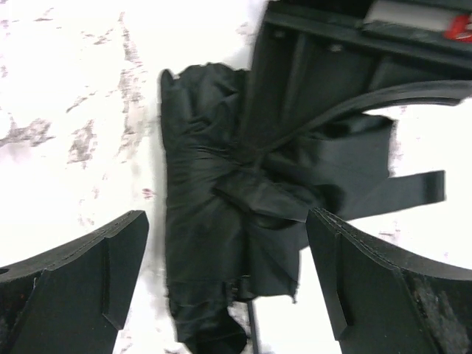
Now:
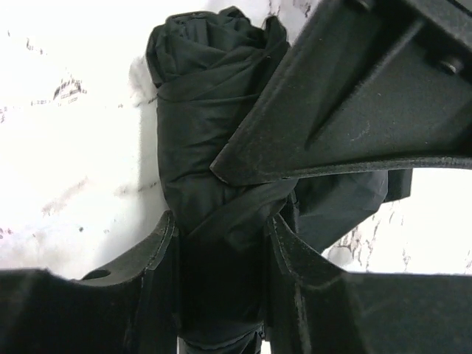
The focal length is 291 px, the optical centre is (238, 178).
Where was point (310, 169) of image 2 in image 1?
moved
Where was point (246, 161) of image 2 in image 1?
moved
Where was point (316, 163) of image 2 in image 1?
moved
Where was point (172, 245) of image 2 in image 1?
on the gripper
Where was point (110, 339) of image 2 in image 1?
on the gripper
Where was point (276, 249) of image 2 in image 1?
on the gripper
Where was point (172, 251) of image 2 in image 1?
on the gripper
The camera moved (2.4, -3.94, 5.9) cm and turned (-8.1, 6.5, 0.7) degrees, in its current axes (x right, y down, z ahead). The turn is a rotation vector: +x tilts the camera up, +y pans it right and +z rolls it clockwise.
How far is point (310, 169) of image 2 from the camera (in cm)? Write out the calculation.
Same point in image 1: it moved, so can't triangulate
Depth ~ 10.0 cm
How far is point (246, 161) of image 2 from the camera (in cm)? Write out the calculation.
Same point in image 1: it moved, so can't triangulate
Depth ~ 10.5 cm
